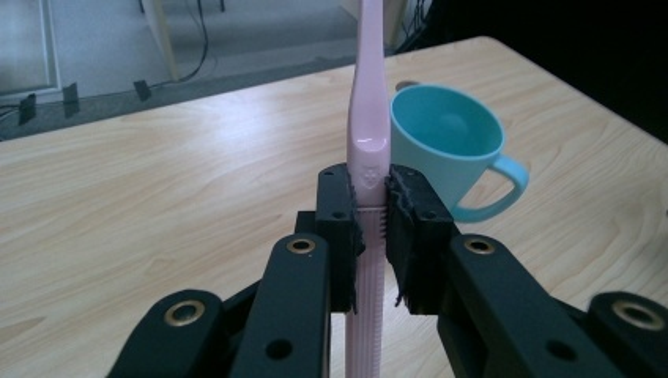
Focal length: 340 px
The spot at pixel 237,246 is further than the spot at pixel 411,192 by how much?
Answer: 18.7 cm
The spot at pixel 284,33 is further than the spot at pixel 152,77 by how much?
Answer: 40.8 cm
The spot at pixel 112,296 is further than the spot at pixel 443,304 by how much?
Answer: 15.6 cm
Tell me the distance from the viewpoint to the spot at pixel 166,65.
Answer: 151.6 cm
